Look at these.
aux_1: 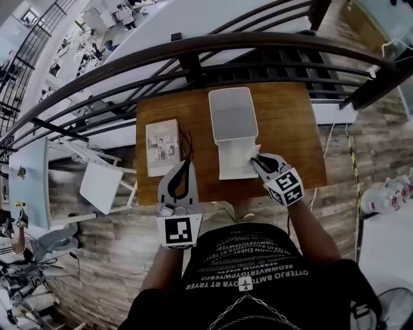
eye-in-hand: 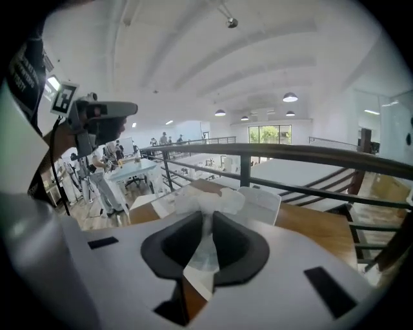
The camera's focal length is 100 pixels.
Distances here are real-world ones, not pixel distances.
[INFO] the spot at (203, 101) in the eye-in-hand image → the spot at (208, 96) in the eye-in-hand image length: 0.63 metres
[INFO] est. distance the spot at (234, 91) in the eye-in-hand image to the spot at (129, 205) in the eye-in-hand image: 6.34 metres
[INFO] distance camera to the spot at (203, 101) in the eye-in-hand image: 5.48 metres
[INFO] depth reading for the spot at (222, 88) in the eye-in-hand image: 4.15 metres
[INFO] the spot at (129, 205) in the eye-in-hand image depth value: 1.69 metres
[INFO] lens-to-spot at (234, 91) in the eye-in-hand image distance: 4.44 metres
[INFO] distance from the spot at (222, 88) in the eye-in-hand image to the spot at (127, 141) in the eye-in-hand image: 6.10 metres
